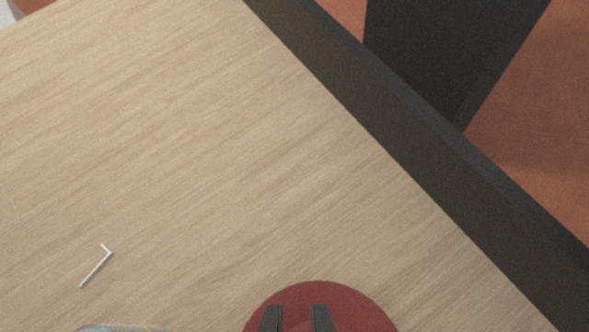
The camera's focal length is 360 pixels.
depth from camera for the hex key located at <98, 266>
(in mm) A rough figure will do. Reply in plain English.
I'd say 476 millimetres.
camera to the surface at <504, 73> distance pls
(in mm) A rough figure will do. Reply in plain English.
It's 1535 millimetres away.
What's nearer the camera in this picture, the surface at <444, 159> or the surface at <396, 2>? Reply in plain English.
That would be the surface at <444, 159>.
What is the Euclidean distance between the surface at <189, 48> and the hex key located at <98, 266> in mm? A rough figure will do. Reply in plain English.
Close to 383 millimetres.
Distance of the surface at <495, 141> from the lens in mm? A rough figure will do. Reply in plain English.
Its depth is about 1406 millimetres.
